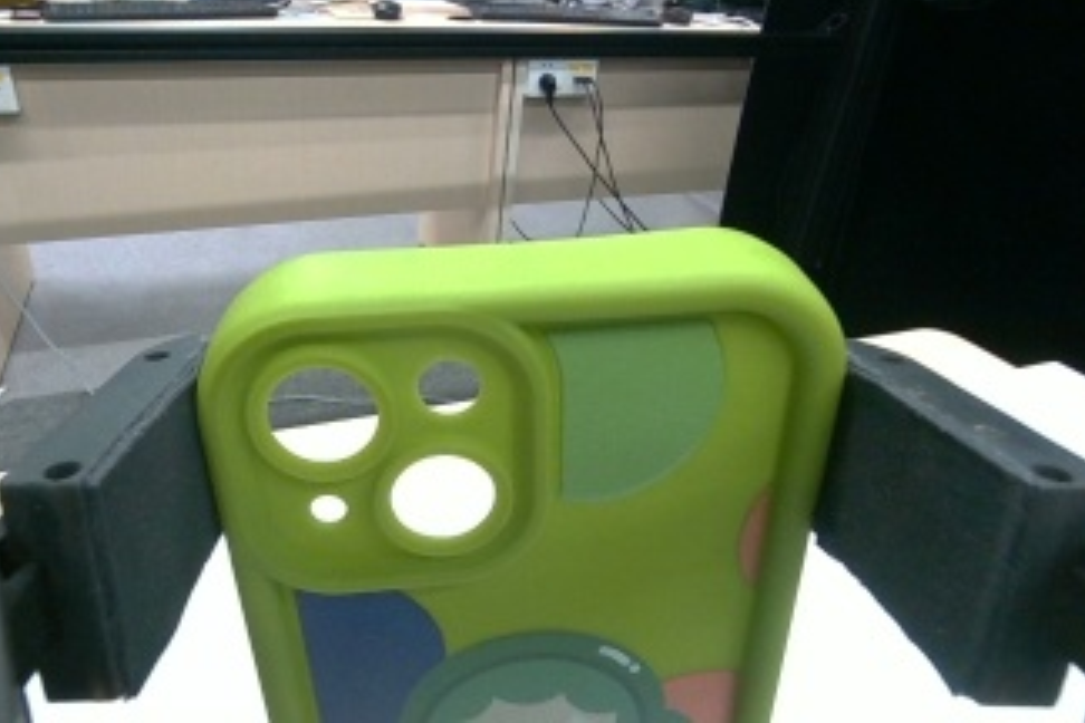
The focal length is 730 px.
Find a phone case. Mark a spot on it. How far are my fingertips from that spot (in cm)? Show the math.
Where the fingertips would meet: pixel (512, 370), depth ~ 11.4 cm
Phone case: pixel (524, 560), depth ~ 9.3 cm
Ahead = object depth - fingertip depth = 9.3 - 11.4 = -2.1 cm
Right of the fingertips ~ 0.0 cm
Down from the fingertips ~ 2.3 cm
Distance = sqrt(ahead**2 + right**2 + down**2) = sqrt((-2.1)**2 + 0.0**2 + 2.3**2) = 3.1 cm
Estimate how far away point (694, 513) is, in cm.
9.2
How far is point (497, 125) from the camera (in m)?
1.67
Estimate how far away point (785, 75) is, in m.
1.31
